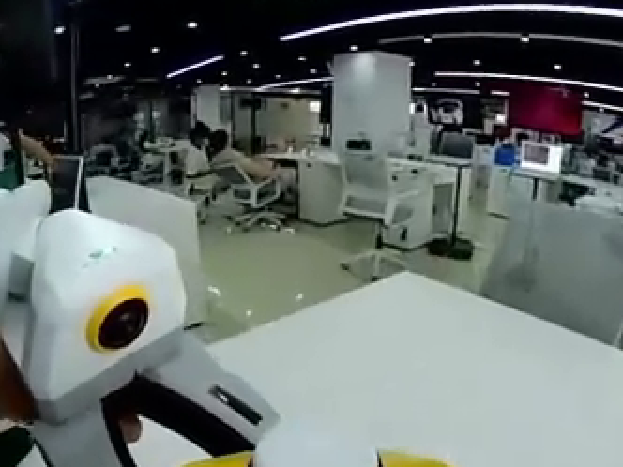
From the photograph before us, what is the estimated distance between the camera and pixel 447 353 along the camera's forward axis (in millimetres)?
729

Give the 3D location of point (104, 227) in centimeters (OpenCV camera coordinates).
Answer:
(-7.6, -0.4, 13.2)

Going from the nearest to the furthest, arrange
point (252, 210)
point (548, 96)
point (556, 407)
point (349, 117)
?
1. point (556, 407)
2. point (548, 96)
3. point (252, 210)
4. point (349, 117)

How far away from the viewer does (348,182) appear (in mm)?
3347

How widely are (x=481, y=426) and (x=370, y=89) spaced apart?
4982mm

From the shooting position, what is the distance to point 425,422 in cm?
54.2

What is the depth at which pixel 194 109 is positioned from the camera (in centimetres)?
527.5

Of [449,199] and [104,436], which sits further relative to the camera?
[449,199]

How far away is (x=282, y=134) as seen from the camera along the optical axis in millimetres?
5312

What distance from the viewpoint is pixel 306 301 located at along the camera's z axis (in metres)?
2.673

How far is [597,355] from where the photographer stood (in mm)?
686

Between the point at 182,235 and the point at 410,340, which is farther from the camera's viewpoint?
the point at 182,235

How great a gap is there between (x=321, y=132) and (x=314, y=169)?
1.299 meters

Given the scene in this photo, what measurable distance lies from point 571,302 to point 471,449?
0.606 metres

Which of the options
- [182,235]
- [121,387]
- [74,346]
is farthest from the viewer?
[182,235]

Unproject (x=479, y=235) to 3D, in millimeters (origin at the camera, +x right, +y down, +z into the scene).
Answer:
(1876, -12, 4172)

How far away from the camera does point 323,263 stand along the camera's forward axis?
333.7 cm

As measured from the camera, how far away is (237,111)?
17.403ft

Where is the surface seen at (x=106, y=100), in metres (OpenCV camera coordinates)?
(-2.970, -2.029, 5.029)

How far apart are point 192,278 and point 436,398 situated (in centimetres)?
186.3

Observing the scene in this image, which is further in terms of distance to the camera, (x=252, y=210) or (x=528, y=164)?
(x=252, y=210)

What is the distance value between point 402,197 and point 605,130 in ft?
13.709

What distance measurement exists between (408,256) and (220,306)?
181.6 centimetres
